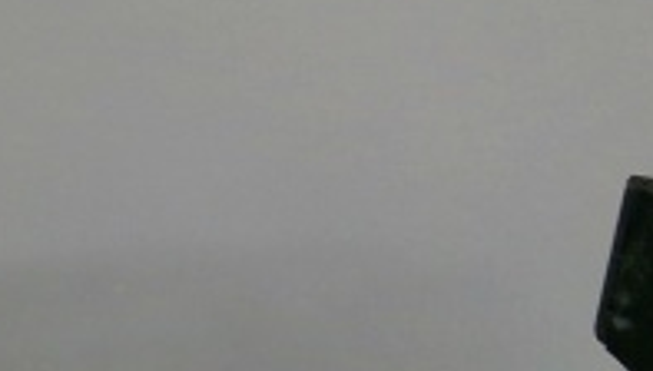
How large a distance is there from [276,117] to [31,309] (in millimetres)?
94

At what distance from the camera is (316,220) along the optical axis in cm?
19.2

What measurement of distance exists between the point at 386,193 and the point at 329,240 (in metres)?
0.024

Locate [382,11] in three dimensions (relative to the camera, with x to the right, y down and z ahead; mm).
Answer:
(19, -62, 266)

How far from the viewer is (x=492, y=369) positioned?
16.9cm

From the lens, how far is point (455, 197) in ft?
0.673

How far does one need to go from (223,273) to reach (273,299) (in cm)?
1.4

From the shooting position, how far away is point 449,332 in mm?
174

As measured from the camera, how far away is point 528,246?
196 millimetres

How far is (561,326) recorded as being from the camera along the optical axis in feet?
0.590

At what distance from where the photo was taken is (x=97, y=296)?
166 millimetres

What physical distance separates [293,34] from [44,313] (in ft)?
0.437

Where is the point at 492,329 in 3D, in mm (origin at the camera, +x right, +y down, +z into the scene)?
(37, 33, 177)

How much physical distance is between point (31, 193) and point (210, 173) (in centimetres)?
5.0

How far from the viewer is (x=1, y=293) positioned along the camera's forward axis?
16.2 cm

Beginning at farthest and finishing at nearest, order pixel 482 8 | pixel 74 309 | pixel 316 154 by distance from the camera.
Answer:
1. pixel 482 8
2. pixel 316 154
3. pixel 74 309

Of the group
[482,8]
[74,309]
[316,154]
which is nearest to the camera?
[74,309]

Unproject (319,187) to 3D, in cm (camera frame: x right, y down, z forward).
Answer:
(-0.3, 0.1, 20.1)

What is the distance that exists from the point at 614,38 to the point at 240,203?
0.498ft

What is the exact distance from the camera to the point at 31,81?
0.713 feet

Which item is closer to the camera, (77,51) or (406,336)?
(406,336)

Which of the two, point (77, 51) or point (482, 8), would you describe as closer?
point (77, 51)

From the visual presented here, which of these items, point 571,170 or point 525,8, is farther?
point 525,8
